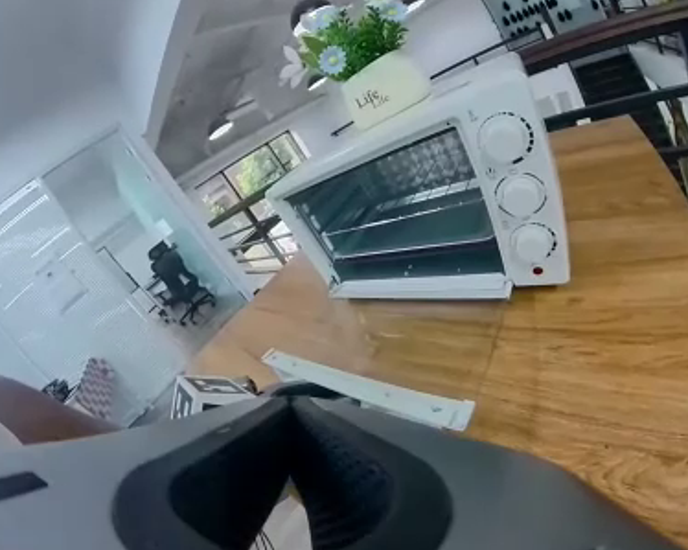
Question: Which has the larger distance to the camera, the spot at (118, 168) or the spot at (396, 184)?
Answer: The spot at (118, 168).

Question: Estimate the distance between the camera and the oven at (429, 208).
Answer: 382 mm.

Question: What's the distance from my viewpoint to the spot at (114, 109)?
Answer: 1939 mm.

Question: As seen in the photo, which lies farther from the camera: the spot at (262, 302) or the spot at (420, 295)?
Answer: The spot at (262, 302).

